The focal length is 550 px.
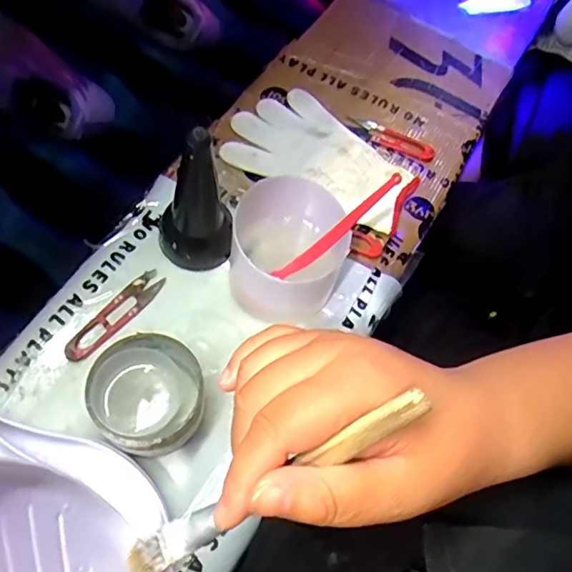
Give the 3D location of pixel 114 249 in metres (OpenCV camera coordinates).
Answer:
(-0.157, -0.034, 0.505)

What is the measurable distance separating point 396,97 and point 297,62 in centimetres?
12.5

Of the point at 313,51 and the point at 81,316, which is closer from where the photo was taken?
the point at 81,316

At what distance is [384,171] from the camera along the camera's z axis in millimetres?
579

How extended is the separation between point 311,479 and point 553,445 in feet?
0.39

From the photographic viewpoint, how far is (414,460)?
214 mm

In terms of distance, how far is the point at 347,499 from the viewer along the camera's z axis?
203 mm

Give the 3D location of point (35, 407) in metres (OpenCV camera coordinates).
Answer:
(-0.195, 0.095, 0.431)

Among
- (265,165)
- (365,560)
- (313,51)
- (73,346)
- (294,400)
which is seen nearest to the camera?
(294,400)

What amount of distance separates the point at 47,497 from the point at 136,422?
0.618 feet

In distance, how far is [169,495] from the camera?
0.42 meters

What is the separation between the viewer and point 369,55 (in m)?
0.68

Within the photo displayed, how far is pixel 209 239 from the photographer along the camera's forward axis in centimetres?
49.3

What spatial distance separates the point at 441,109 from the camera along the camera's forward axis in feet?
2.14

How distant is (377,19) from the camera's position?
71.6 centimetres

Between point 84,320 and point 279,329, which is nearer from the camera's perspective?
point 279,329

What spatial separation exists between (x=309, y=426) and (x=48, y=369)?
31.4 cm

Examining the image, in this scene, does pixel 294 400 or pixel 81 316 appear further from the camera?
pixel 81 316

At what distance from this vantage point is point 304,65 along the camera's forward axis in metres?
0.66

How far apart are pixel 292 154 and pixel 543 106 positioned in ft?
1.71

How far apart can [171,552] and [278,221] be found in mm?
313

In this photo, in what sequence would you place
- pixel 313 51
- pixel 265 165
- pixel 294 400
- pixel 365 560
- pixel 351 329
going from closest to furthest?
pixel 294 400 < pixel 365 560 < pixel 351 329 < pixel 265 165 < pixel 313 51

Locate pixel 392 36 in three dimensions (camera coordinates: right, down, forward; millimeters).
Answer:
(137, -319, 709)
